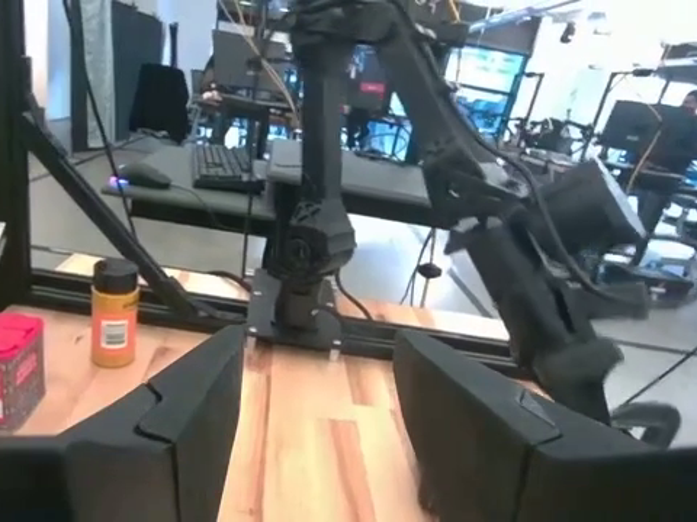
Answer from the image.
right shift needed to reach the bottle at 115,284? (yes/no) no
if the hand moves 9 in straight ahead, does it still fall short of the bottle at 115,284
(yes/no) yes
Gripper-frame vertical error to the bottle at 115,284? down 5.2 in
